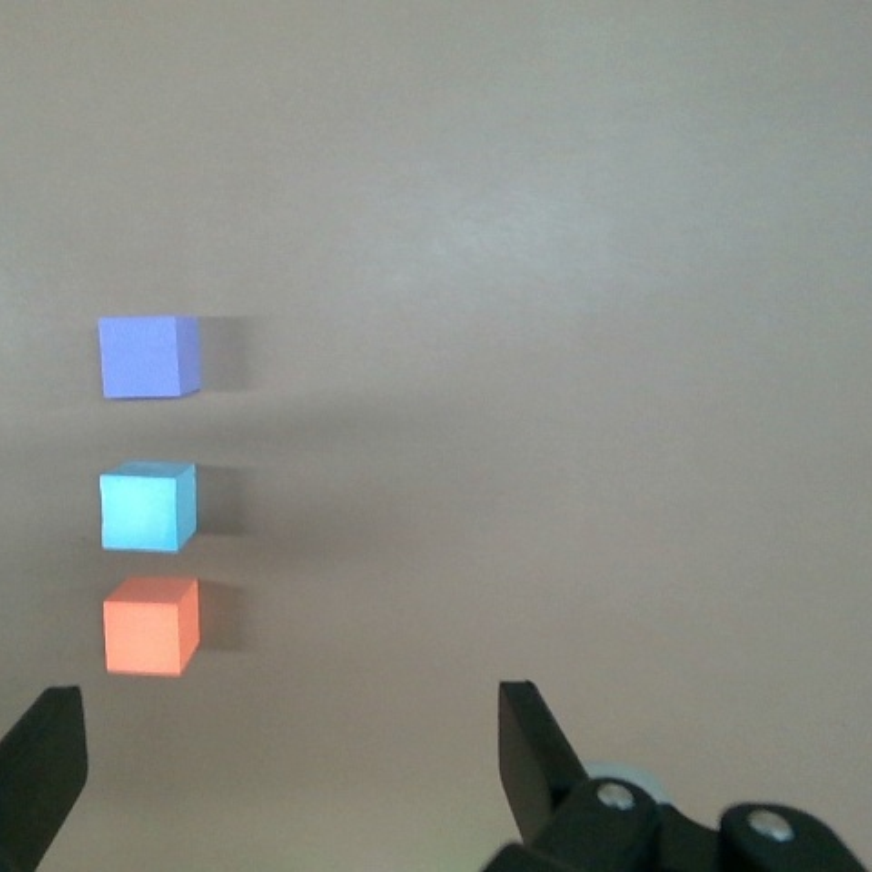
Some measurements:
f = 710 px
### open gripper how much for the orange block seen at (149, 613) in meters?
Around 0.079 m.

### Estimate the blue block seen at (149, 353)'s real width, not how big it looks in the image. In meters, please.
Around 0.074 m.

